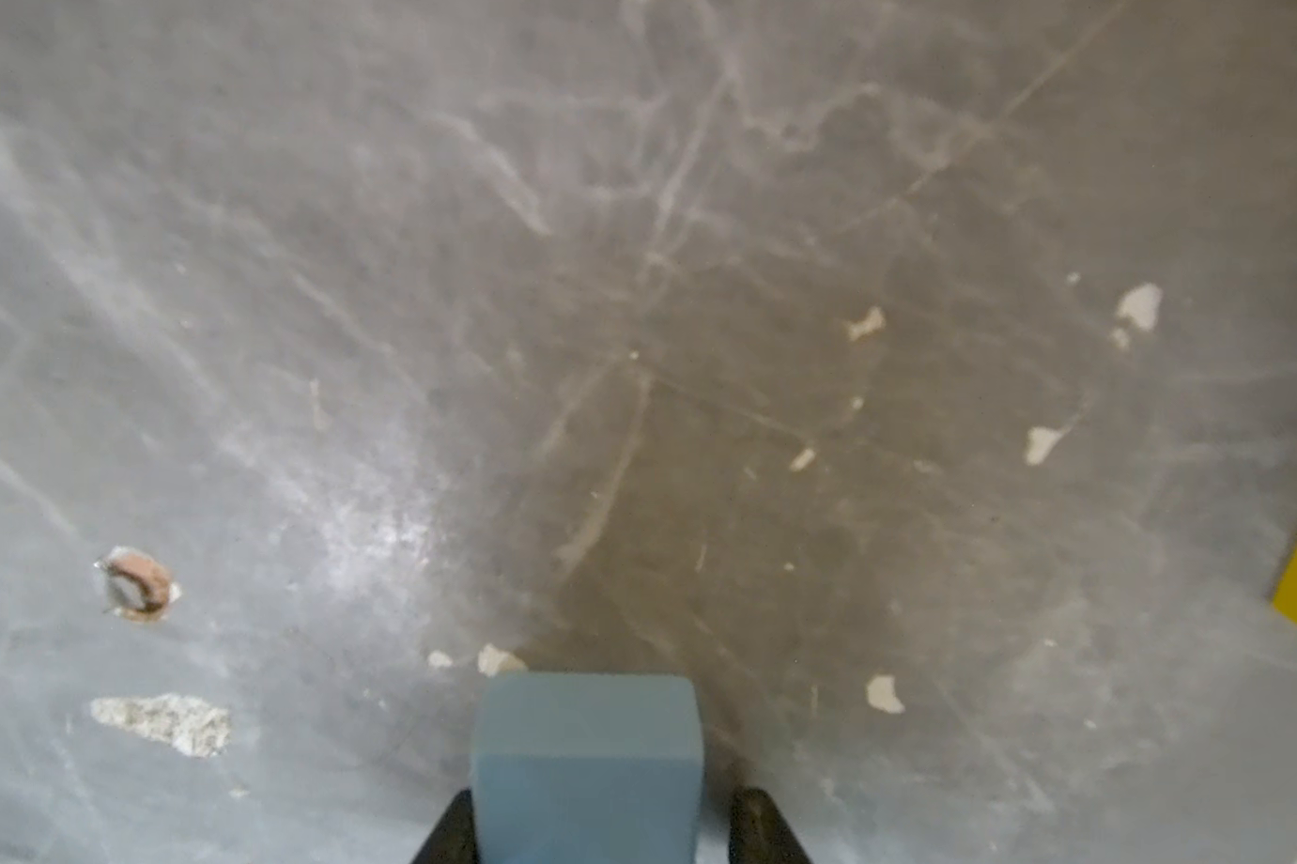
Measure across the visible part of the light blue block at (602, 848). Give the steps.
True size ≈ 2.7 cm
Edge pixels: (479, 848), (694, 848)
Size in pixels = 694 − 479 = 215 px
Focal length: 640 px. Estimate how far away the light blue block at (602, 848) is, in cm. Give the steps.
Depth = focal length × true size / size in pixels = 640 × 2.7 / 215 = 8.0 cm
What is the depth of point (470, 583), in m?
0.085
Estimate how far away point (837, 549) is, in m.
0.083
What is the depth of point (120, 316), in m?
0.075
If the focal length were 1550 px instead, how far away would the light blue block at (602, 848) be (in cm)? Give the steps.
Depth = focal length × true size / size in pixels = 1550 × 2.7 / 215 = 19.5 cm
